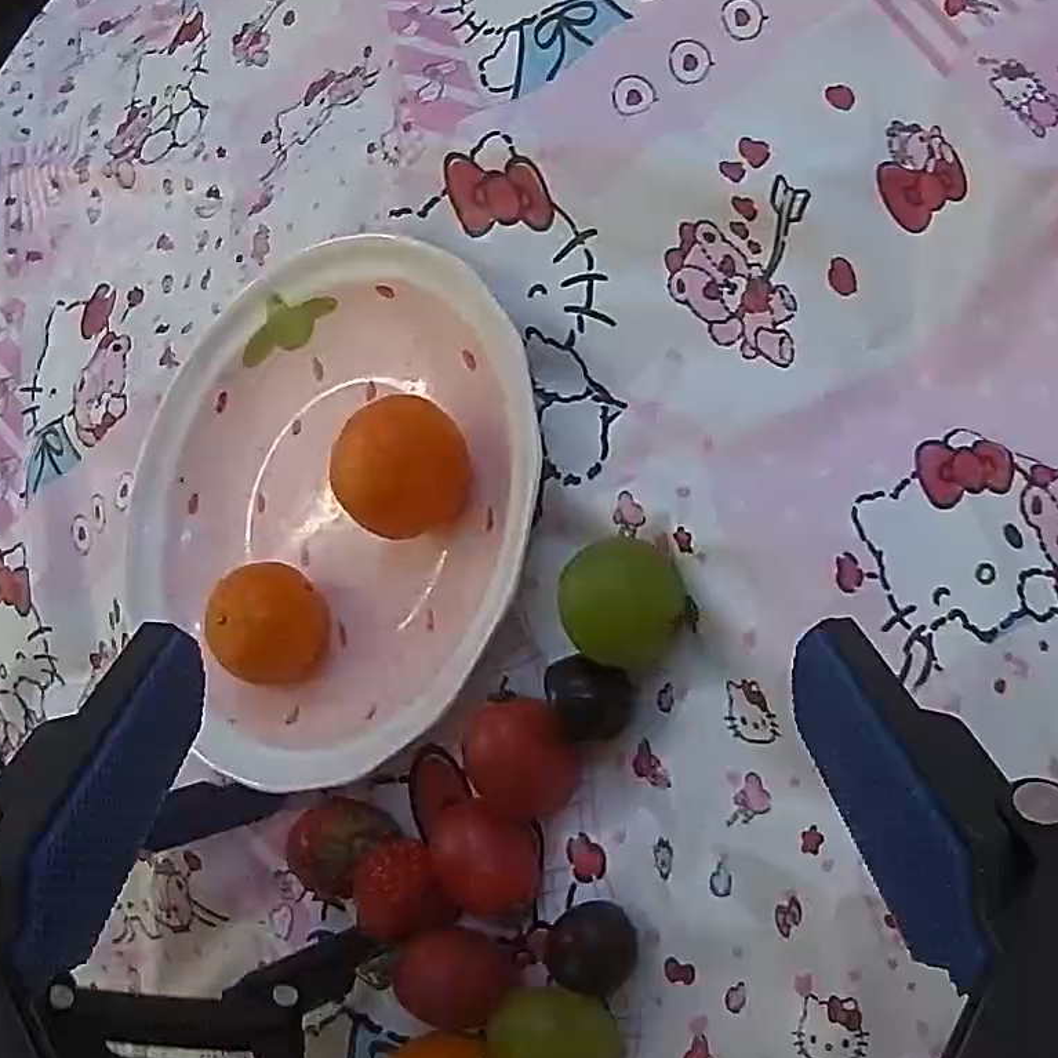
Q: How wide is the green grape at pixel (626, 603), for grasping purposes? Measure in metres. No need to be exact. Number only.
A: 0.03
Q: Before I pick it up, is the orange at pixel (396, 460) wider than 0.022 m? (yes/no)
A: Yes
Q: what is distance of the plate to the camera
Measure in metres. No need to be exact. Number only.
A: 0.32
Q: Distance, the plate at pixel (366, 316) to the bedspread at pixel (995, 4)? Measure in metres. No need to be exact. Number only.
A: 0.24
